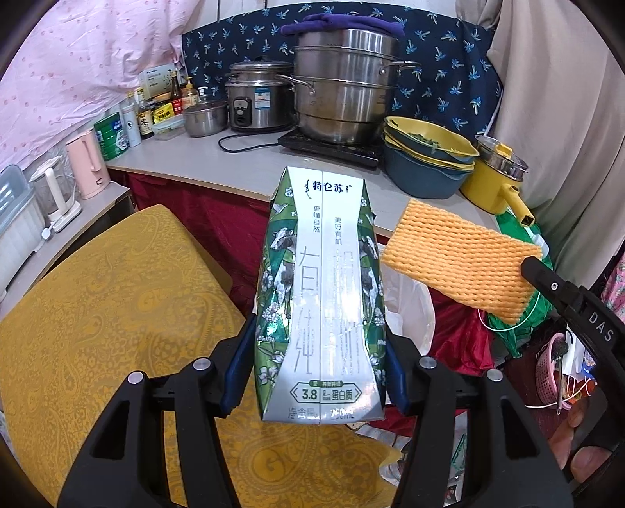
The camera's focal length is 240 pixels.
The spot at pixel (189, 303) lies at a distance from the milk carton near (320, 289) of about 11.6 inches.
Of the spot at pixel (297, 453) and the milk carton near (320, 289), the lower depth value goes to the milk carton near (320, 289).
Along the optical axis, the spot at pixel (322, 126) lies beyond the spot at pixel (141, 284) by 8.4 inches.
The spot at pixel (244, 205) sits 25.0 inches from the camera.
